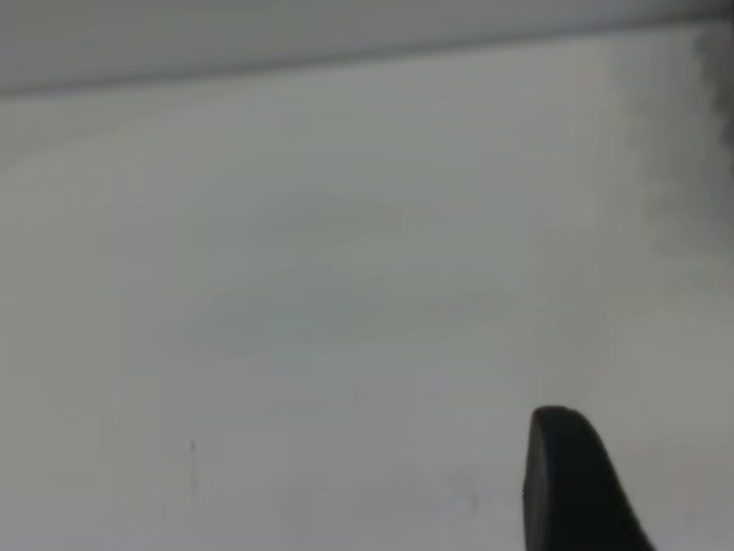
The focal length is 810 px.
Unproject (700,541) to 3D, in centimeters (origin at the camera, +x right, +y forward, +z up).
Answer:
(23.3, 57.3, -18.6)

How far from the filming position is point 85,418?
0.611 m

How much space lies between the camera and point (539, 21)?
0.764m

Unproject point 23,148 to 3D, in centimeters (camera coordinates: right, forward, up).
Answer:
(-30.5, 72.3, 11.3)

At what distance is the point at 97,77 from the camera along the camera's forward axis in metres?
0.755

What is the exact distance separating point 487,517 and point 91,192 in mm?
424

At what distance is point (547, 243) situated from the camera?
68.2 centimetres

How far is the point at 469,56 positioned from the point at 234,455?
431 mm

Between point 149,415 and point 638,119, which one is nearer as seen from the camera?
point 149,415

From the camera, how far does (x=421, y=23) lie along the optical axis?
2.453ft

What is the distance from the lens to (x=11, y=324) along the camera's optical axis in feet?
2.119

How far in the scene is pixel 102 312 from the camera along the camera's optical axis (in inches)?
25.63

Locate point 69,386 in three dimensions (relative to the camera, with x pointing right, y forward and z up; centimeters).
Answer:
(-22.8, 62.2, -8.5)

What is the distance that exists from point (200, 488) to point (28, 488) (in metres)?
0.123

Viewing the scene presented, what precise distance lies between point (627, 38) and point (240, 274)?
0.434m

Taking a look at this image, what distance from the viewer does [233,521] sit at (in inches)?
22.73

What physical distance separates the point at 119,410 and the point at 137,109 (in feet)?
0.940

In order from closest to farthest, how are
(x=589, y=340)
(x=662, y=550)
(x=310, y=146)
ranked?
(x=662, y=550) < (x=589, y=340) < (x=310, y=146)

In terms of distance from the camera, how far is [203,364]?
63.2 centimetres

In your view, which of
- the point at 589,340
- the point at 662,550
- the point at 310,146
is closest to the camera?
the point at 662,550

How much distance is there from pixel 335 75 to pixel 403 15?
0.270ft

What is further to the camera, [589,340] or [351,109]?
[351,109]

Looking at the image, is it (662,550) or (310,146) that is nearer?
(662,550)
